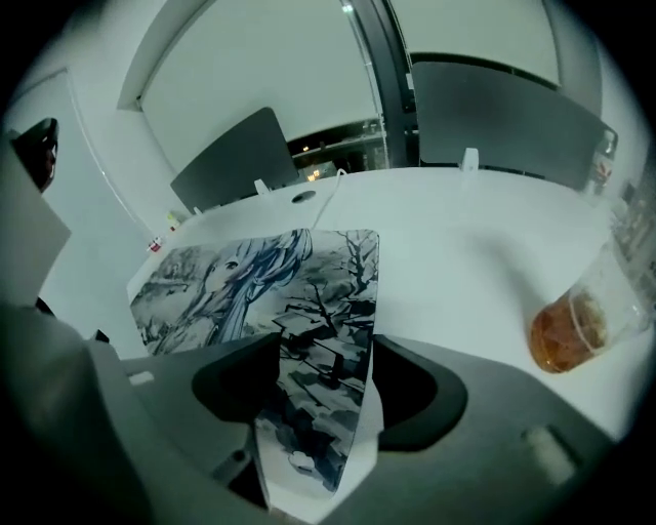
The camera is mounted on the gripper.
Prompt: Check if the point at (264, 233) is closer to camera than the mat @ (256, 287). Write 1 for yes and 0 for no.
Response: 0

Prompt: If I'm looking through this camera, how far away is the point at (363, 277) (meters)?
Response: About 0.174 meters

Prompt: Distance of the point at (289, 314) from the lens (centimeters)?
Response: About 16.7 centimeters

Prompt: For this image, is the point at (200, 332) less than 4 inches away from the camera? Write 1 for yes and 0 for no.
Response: 0

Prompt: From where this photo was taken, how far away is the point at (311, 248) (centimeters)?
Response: About 23.4 centimeters

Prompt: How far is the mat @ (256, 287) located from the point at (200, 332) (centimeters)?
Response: About 11.4 centimeters

